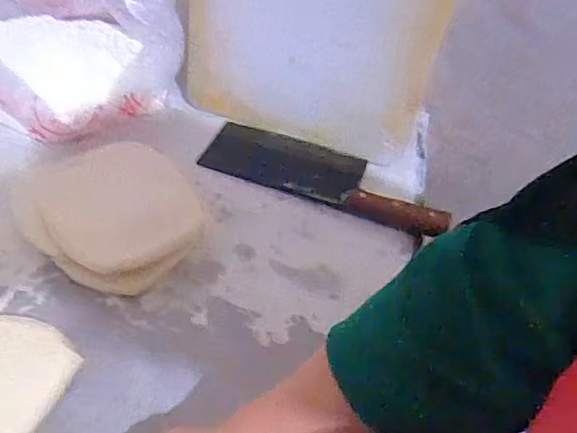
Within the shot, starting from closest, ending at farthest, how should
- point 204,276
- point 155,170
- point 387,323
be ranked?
point 387,323
point 204,276
point 155,170

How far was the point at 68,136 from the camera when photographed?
63.5cm

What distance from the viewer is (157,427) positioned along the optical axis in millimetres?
438

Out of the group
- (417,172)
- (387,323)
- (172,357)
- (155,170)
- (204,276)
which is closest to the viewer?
(387,323)

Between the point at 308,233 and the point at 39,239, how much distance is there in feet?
0.914

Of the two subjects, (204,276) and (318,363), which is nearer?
(318,363)

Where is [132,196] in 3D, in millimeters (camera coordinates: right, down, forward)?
(-170, -22, 583)

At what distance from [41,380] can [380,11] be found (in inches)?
20.63

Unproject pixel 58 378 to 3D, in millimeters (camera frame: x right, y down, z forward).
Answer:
(-188, 133, 434)

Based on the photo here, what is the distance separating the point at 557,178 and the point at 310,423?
19.8 cm

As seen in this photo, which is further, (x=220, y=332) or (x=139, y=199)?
(x=139, y=199)

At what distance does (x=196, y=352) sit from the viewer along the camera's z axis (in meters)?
0.490

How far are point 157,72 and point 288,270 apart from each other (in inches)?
12.90

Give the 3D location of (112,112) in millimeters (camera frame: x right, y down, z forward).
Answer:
(-215, -127, 653)

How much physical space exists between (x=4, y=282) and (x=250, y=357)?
0.823 feet

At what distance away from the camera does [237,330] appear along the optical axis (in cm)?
51.1

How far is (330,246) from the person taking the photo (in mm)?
593

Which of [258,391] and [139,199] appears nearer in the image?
[258,391]

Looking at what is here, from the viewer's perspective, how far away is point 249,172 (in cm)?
65.2

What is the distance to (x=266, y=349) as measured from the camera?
50.1 centimetres

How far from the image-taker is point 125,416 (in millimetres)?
444

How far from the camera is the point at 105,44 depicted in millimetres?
690

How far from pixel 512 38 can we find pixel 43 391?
2.041ft
